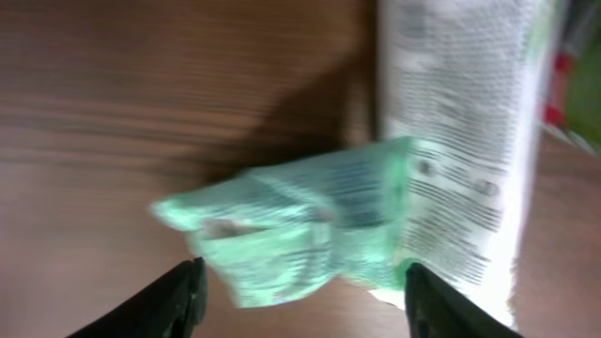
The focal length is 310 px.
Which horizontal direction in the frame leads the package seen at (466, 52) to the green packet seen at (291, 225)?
left
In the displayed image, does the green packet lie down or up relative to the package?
down
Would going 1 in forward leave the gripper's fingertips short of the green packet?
Yes.
